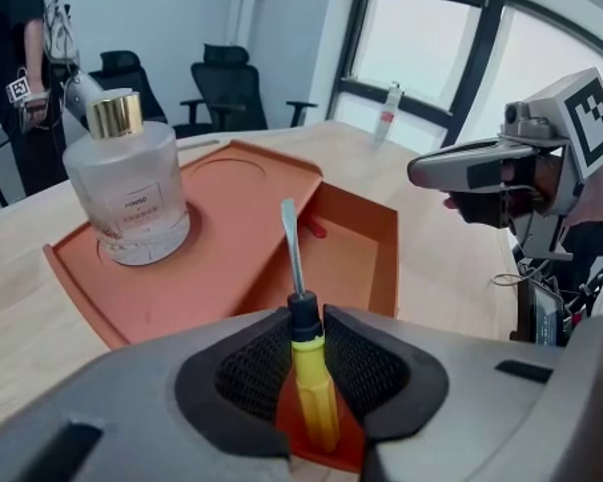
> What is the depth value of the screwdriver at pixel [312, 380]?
About 10.7 centimetres.
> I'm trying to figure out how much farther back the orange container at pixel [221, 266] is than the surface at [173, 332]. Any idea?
It's 3.4 centimetres farther away.
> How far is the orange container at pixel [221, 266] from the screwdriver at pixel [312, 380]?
Looks like 8.7 centimetres.
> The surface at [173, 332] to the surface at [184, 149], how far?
Just about 41.7 centimetres.
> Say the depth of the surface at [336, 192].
23.9 centimetres.
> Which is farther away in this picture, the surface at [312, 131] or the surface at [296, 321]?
It would be the surface at [312, 131].
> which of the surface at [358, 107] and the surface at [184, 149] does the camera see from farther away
That's the surface at [358, 107].
